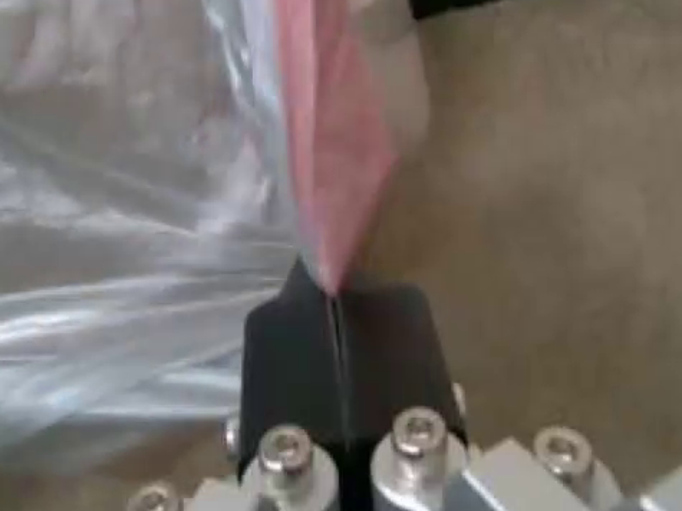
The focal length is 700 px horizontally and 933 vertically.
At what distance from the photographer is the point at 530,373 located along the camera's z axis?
0.57 metres

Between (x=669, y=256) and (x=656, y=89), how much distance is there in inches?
5.45

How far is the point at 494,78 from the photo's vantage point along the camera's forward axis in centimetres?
72.3

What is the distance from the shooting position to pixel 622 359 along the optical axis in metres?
0.55

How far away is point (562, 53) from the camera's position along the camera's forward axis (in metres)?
0.70

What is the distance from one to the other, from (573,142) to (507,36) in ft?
0.44

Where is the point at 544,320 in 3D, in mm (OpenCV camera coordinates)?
(163, 38, 583)

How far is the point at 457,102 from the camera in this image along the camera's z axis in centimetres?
72.4

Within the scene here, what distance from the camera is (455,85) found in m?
0.73

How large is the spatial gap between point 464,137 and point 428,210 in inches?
2.92

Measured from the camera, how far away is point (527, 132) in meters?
0.68

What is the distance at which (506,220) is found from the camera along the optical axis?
641 millimetres

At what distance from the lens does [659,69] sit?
657 mm

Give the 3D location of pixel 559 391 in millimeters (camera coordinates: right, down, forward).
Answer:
(164, 76, 553)

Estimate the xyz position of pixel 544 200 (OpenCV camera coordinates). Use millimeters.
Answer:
(180, -38, 636)
